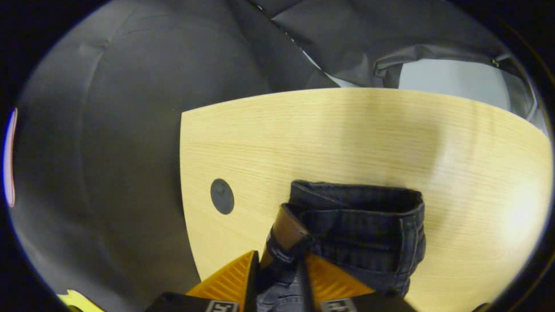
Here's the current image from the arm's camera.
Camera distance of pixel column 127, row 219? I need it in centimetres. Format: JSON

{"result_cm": 23.4}

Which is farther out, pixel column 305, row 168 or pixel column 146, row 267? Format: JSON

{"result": "pixel column 146, row 267"}

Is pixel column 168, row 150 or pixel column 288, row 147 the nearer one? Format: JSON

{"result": "pixel column 288, row 147"}

